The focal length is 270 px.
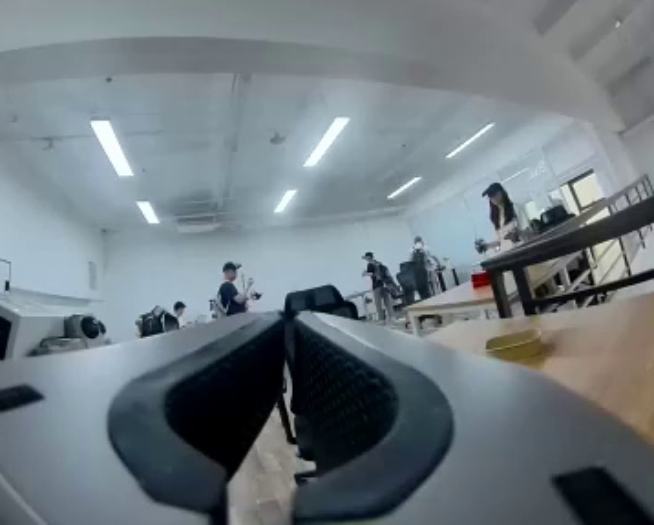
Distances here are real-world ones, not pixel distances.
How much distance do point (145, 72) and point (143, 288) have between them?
532.1cm

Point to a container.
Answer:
(517, 341)

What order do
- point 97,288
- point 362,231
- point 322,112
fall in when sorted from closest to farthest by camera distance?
point 322,112, point 97,288, point 362,231

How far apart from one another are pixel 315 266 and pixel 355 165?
242.0cm

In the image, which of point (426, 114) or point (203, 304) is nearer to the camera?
point (426, 114)

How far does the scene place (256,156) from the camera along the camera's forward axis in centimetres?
426.0

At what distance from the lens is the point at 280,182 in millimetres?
5424

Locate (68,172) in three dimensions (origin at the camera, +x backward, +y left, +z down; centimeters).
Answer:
(-303.9, 399.1, -110.3)

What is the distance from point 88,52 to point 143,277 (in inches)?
212.62

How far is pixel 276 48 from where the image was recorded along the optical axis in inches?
39.58

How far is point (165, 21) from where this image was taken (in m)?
0.761

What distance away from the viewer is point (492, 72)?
1.714 metres

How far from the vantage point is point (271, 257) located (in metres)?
6.133

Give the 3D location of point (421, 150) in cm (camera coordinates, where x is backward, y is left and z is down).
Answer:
(-558.1, -212.3, -233.1)

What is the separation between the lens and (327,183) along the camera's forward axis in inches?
239.72

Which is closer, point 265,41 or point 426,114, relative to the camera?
point 265,41

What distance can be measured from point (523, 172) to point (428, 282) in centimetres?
284.3

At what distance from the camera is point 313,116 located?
361.3 centimetres
